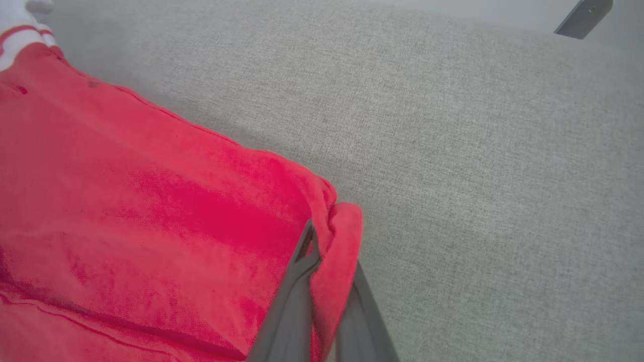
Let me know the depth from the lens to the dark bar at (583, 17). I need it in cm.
35.2 cm.
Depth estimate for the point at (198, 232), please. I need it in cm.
16.0 cm.
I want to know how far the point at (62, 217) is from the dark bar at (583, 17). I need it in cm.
67.9 cm.
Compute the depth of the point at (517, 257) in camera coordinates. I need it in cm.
15.2 cm.
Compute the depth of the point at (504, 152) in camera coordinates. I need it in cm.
17.3 cm.
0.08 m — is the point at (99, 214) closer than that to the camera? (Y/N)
N.
